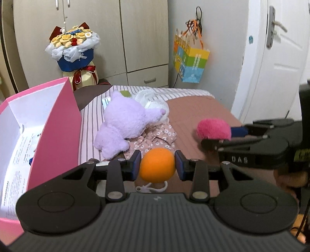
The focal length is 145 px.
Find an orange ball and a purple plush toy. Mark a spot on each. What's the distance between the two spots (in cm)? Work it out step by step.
Orange ball: at (157, 165), depth: about 12.9 cm
Purple plush toy: at (124, 124), depth: about 20.9 cm
Difference in the image plane: about 6.0 cm
Depth difference = 20.9 - 12.9 = 8.0 cm
Total distance = sqrt(difference in the image plane^2 + depth difference^2) = sqrt(6.0^2 + 8.0^2) = 10.0 cm
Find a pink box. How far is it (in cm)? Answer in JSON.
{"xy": [56, 124], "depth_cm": 17.0}
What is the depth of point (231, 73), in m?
0.572
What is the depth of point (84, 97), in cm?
41.6
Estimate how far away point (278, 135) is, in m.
0.133
